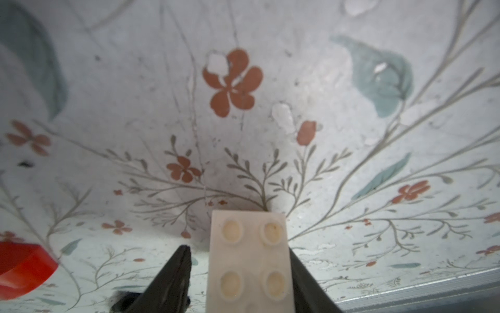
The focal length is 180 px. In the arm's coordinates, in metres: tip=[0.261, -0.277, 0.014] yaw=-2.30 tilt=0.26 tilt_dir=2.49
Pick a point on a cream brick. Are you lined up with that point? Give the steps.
Cream brick: pixel (249, 260)
Spot straight below the gripper: (238, 238)
Gap right in the image ≈ 0.003 m
Gap up in the image ≈ 0.023 m, after correcting for the viewing angle (in raw pixels, the point is below the landing spot)
Image right, in the arm's axes = (cos(yaw), sin(yaw)) = (cos(-2.30), sin(-2.30)) = (-0.666, -0.746)
Image up, in the arm's axes = (-sin(yaw), cos(yaw)) = (0.746, -0.666)
Move = gap right · image right + gap up · image up = 0.003 · (-0.666, -0.746) + 0.023 · (0.746, -0.666) = (0.015, -0.018) m
New position = tip + move = (0.261, -0.277) + (0.015, -0.018) = (0.276, -0.295) m
Length of the move = √(0.015² + (-0.018)²) = 0.023 m
Lined up (within 0.02 m)? 0.023 ≥ 0.02, so no
